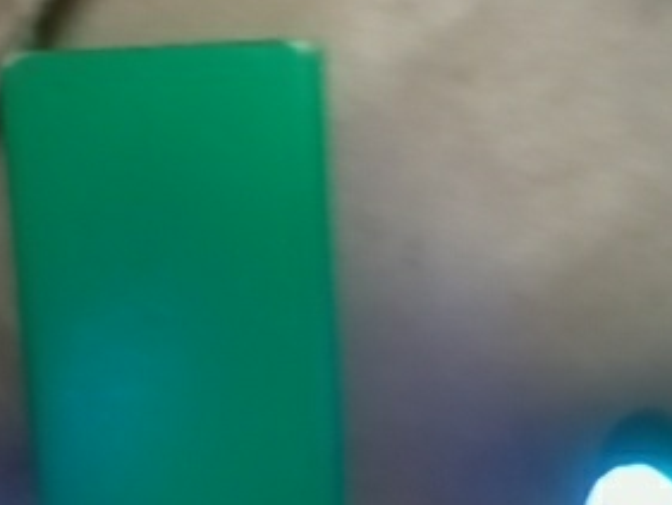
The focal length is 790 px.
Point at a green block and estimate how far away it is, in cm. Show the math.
Pixel: (163, 166)
Edge pixels: (26, 378), (336, 360)
Apparent span = √((336 - 26)² + (378 - 360)²) = 311 px
Physical span ≈ 2.9 cm
Distance from the camera = focal length × physical span / apparent span = 790 × 2.9 / 311 = 7.4 cm
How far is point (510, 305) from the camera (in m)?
0.083
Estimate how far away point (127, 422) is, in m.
0.072
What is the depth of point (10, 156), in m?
0.072
